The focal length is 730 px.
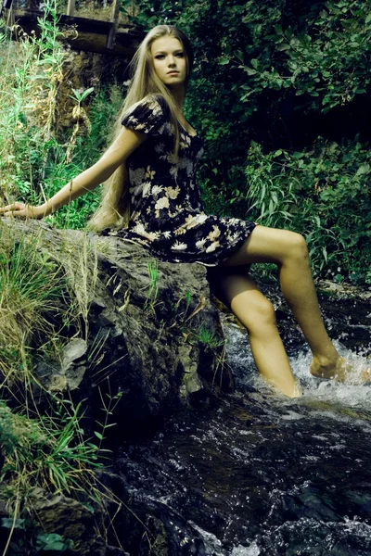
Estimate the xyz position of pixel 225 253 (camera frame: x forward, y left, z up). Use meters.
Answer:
(3.58, -0.20, 0.12)

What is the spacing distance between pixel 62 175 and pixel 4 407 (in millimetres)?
3716

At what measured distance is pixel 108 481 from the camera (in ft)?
6.91

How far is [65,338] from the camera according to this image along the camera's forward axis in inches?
99.3

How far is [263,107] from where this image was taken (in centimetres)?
725

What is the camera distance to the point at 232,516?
2309 millimetres

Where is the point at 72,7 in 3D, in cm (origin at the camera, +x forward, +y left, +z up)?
(921, 142, 339)

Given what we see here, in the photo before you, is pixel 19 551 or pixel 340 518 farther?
pixel 340 518

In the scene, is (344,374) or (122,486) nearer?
(122,486)

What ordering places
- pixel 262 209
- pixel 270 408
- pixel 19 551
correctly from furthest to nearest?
pixel 262 209, pixel 270 408, pixel 19 551

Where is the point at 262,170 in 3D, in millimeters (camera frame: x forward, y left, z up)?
(6660, -695, 981)

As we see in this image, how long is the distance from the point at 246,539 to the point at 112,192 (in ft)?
6.57

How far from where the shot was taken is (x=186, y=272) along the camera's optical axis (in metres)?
3.58

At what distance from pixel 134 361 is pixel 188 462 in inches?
18.1

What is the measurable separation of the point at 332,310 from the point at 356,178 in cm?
139

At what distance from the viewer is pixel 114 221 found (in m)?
3.71

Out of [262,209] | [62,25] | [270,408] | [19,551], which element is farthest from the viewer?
[62,25]

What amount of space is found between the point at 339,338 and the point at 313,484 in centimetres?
242

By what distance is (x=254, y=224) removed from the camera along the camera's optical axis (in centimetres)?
363

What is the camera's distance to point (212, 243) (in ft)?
11.8

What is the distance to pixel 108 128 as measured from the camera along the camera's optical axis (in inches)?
298

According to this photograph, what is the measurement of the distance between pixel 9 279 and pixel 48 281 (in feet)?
0.46

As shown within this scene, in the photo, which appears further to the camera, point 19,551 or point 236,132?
point 236,132
